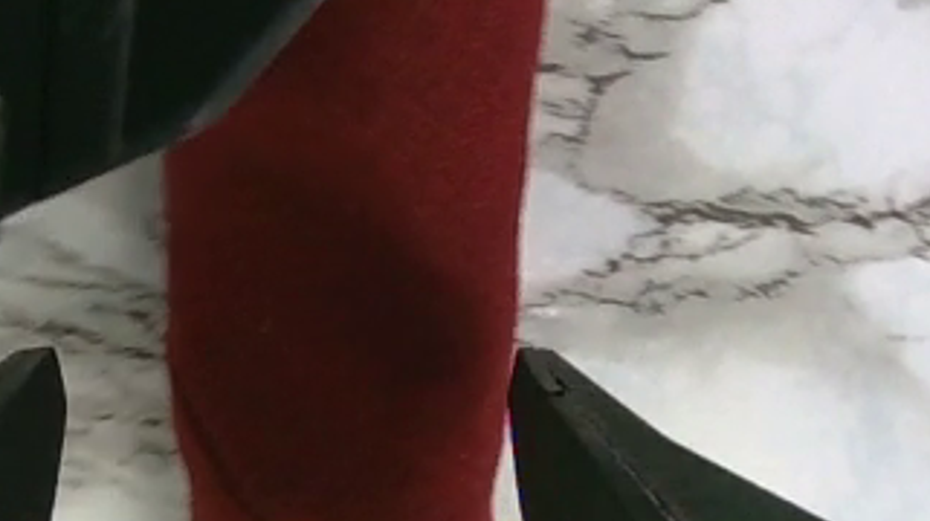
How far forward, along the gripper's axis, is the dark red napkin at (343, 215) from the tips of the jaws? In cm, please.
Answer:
approx. 2.1 cm
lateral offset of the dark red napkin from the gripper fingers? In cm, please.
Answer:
0.8 cm right
